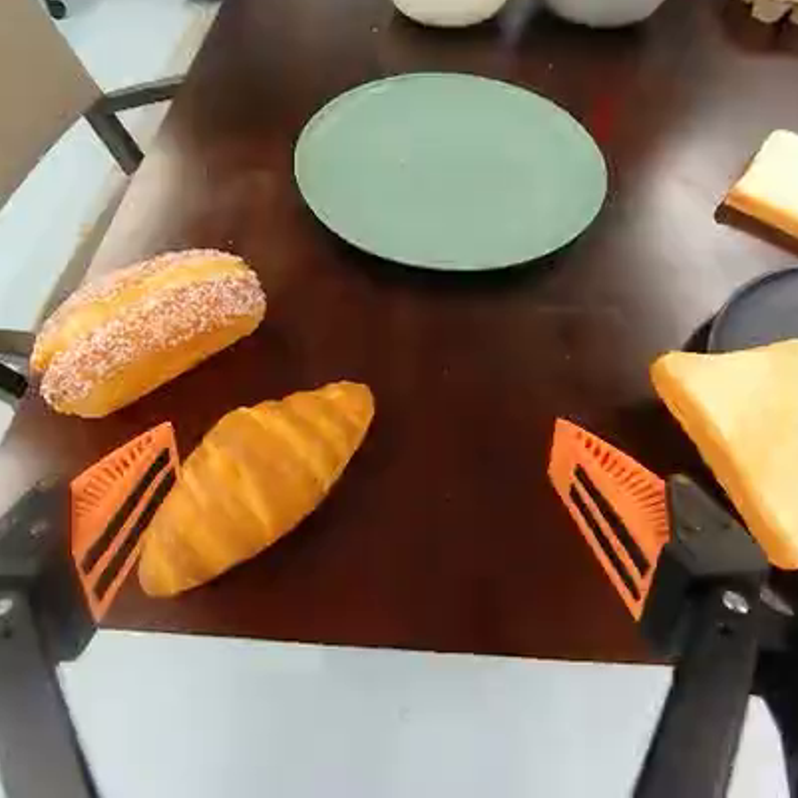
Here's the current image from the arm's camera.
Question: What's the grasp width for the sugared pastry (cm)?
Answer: 6.9 centimeters

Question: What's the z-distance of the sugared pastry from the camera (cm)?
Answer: 25.7 centimeters

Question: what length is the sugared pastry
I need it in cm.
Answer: 13.1 centimeters

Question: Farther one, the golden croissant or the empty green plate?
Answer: the empty green plate

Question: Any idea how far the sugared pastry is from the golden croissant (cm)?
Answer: 10.3 centimeters

